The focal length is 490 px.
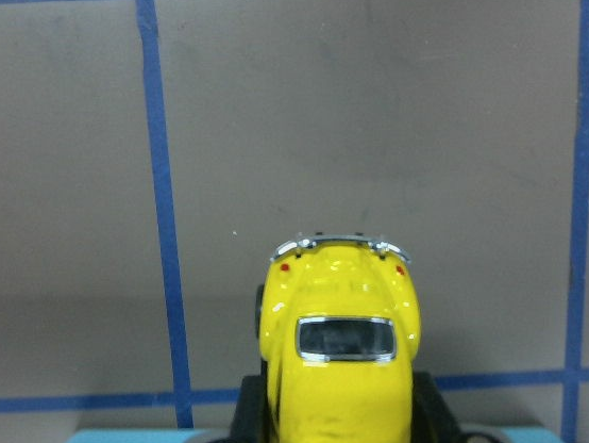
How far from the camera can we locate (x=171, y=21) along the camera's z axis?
0.27m

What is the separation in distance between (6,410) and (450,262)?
28.7 cm

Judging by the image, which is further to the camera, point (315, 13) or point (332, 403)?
point (315, 13)

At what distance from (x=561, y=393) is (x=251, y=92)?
26.2 centimetres

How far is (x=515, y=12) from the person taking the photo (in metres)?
0.27

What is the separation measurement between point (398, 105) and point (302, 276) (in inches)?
6.43

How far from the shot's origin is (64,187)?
11.23 inches

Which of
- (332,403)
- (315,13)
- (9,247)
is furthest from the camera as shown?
(9,247)

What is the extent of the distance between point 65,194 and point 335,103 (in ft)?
0.53

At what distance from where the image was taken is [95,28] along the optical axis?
271mm

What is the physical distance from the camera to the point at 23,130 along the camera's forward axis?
280 millimetres

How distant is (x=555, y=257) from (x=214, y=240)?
0.659 feet

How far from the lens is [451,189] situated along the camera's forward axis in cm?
28.3

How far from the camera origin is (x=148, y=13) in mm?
269

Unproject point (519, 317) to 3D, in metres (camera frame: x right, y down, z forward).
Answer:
(0.135, 0.058, 0.296)

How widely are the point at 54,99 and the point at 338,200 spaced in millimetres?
169

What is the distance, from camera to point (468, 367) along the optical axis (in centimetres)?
30.1

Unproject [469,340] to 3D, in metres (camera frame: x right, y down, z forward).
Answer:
(0.106, 0.072, 0.298)

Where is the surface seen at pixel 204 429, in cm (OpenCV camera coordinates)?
(-5.6, 13.0, 30.9)

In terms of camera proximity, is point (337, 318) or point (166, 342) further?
point (166, 342)

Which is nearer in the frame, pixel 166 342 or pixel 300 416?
pixel 300 416

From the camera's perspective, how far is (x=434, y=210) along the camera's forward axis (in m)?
0.29

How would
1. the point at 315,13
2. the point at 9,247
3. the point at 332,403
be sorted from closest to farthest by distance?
the point at 332,403 → the point at 315,13 → the point at 9,247
